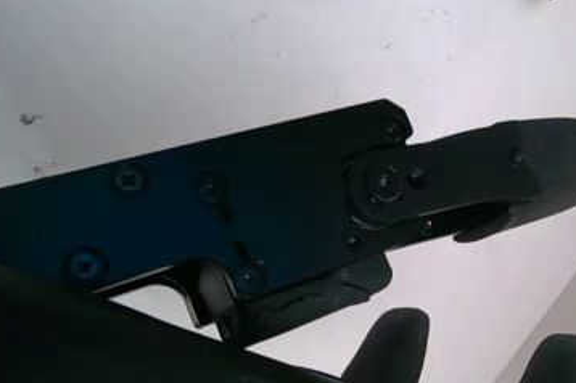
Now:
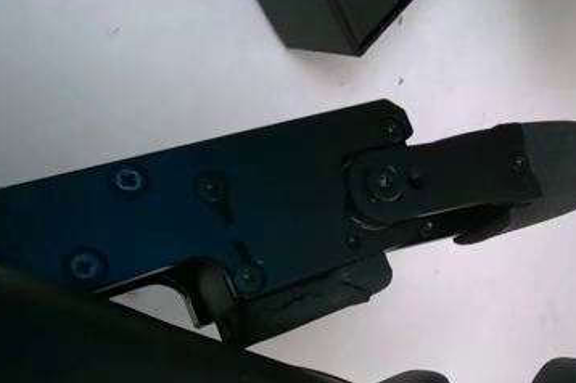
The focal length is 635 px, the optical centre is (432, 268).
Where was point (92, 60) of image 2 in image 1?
out of view
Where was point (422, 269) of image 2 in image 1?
hidden
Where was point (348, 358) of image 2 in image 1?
hidden
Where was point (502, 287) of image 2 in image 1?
hidden
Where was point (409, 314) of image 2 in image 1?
hidden
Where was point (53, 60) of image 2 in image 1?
out of view
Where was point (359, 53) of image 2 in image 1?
out of view
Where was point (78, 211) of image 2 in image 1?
on the gripper
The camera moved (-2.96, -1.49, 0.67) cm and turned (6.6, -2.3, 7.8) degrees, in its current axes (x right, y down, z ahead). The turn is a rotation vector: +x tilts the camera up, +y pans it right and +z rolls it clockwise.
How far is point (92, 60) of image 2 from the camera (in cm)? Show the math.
Same point in image 1: out of view, so can't triangulate
Depth by eye: about 17.8 cm
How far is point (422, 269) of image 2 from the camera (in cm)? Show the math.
Same point in image 1: hidden, so can't triangulate
Depth by eye: about 34.5 cm
